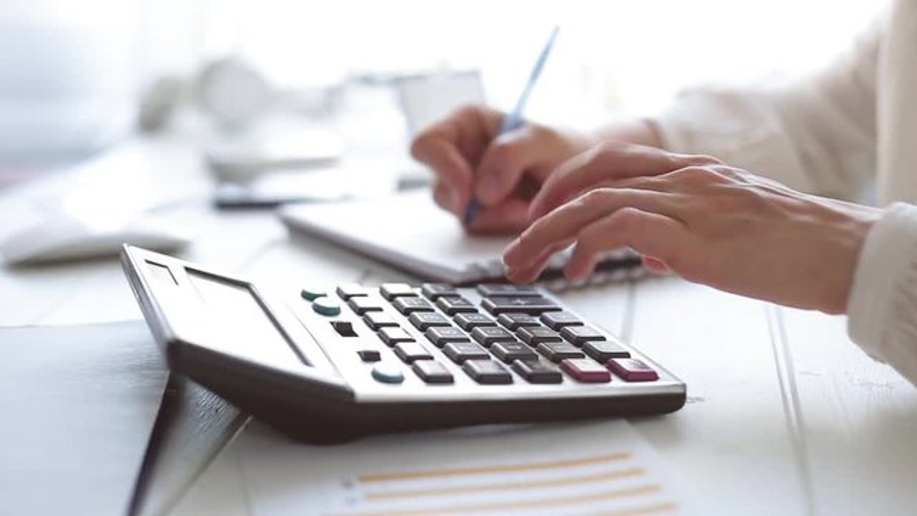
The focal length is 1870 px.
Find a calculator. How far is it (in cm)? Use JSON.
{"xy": [389, 353], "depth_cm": 66.1}
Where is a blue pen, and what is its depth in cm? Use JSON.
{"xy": [516, 112], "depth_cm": 95.1}
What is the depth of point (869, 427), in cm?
67.0
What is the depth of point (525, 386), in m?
0.642
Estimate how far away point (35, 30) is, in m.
1.213
